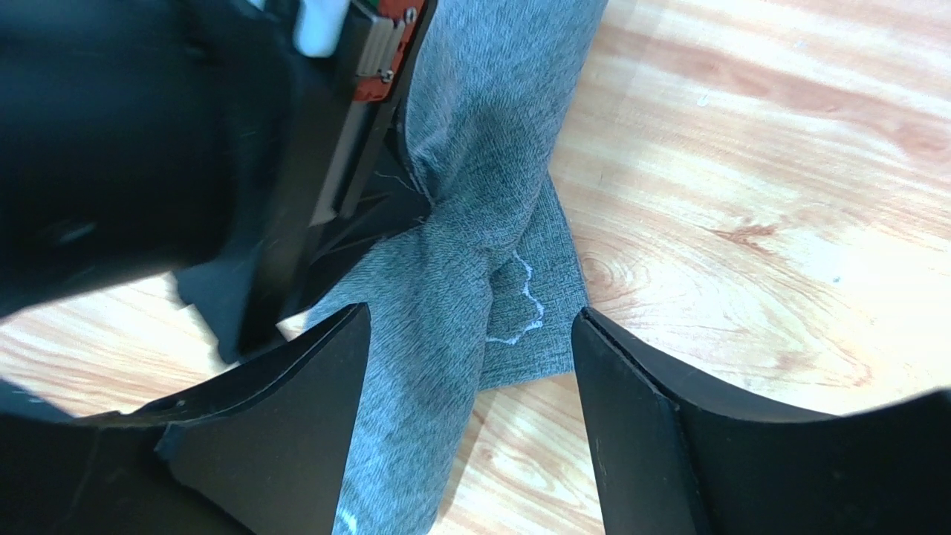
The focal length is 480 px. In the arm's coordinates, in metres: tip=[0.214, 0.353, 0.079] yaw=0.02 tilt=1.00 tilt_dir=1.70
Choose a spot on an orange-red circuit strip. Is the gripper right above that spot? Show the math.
Orange-red circuit strip: pixel (373, 89)
Where the gripper would land: (487, 320)
Error right in the image ≈ -0.001 m
Error up in the image ≈ 0.038 m
Image right, in the arm's axes = (cos(yaw), sin(yaw)) = (cos(0.02), sin(0.02)) = (1.000, 0.020)
Image up, in the arm's axes = (-sin(yaw), cos(yaw)) = (-0.020, 1.000)
Move = error right · image right + error up · image up = -0.001 · (1.000, 0.020) + 0.038 · (-0.020, 1.000) = (-0.002, 0.038) m
Target = tip + move = (0.214, 0.353) + (-0.002, 0.038) = (0.212, 0.391) m
Distance to move = √((-0.002)² + 0.038²) = 0.038 m
Lined up (within 0.02 m)? 0.038 ≥ 0.02, so no
